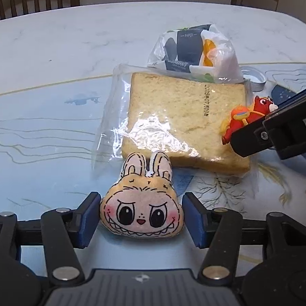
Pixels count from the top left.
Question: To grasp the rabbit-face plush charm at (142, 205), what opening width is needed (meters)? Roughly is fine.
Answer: Around 0.04 m, I'd say.

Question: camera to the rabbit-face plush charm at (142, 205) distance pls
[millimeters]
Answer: The depth is 141 mm.

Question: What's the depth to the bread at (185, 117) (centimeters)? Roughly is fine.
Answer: 19 cm, roughly.

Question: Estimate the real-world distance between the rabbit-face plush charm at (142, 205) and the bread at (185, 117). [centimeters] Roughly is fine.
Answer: About 8 cm, straight-line.

